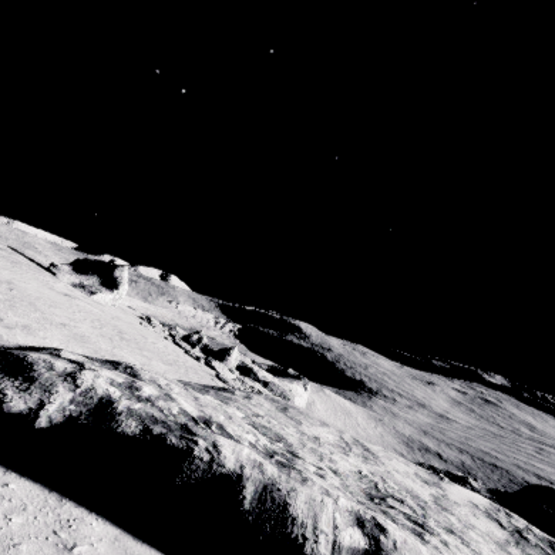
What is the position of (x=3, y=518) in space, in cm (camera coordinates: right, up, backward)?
(-229, -210, -403)

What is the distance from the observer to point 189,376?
1609 centimetres

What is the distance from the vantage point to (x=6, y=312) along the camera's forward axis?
10571 millimetres

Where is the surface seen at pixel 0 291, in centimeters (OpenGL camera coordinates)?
(-654, -51, -1223)

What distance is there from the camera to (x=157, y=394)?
699 cm

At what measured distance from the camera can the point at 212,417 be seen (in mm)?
7625

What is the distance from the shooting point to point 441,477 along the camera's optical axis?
46.8ft

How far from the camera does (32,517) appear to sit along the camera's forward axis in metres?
4.21

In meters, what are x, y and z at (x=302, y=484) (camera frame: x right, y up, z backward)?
(0.36, -2.87, -5.93)

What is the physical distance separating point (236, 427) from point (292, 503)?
2780mm

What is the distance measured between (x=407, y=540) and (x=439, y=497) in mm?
7096

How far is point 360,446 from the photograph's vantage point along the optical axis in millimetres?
13797

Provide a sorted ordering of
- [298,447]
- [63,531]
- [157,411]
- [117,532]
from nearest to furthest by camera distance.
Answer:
[63,531]
[117,532]
[157,411]
[298,447]

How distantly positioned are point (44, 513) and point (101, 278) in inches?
906

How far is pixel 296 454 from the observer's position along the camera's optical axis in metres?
9.48

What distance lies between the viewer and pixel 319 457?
10.6 metres

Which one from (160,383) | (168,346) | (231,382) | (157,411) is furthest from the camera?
(168,346)

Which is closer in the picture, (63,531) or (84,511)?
(63,531)

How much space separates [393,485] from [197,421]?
6593 millimetres

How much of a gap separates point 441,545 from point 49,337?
8902 millimetres

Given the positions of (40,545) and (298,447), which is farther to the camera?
(298,447)

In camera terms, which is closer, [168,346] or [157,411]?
[157,411]

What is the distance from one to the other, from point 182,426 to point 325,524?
2288mm
